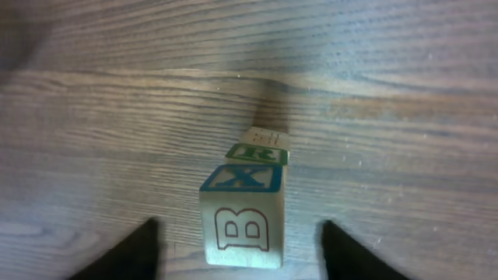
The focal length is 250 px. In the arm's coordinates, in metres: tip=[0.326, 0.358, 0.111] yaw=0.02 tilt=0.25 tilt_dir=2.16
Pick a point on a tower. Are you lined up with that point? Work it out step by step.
Tower: at (242, 225)
Where the gripper would land: (246, 231)
Offset right in the picture ~ 0.000 m
Offset up in the picture ~ 0.005 m
Picture right, in the arm's axes = (cos(yaw), sin(yaw)) = (cos(0.02), sin(0.02)) = (1.000, 0.020)
Picture up, in the arm's axes = (-sin(yaw), cos(yaw)) = (-0.020, 1.000)
Move = offset right * picture right + offset up * picture up = 0.000 * (1.000, 0.020) + 0.005 * (-0.020, 1.000) = (0.000, 0.005) m
New position = tip + move = (0.326, 0.358) + (0.000, 0.005) = (0.326, 0.363) m
Distance to move = sqrt(0.000**2 + 0.005**2) = 0.005 m
Lined up (within 0.02 m)? 0.005 < 0.02, so yes
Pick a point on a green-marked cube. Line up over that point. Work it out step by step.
Green-marked cube: at (259, 152)
Where the gripper would land: (246, 231)
Offset right in the picture ~ 0.000 m
Offset up in the picture ~ 0.019 m
Picture right, in the arm's axes = (cos(yaw), sin(yaw)) = (cos(0.02), sin(0.02)) = (1.000, 0.020)
Picture up, in the arm's axes = (-sin(yaw), cos(yaw)) = (-0.020, 1.000)
Move = offset right * picture right + offset up * picture up = 0.000 * (1.000, 0.020) + 0.019 * (-0.020, 1.000) = (0.000, 0.019) m
New position = tip + move = (0.326, 0.358) + (0.000, 0.019) = (0.326, 0.377) m
Distance to move = sqrt(0.000**2 + 0.019**2) = 0.019 m
Already lined up (within 0.02 m)? 0.019 < 0.02, so yes
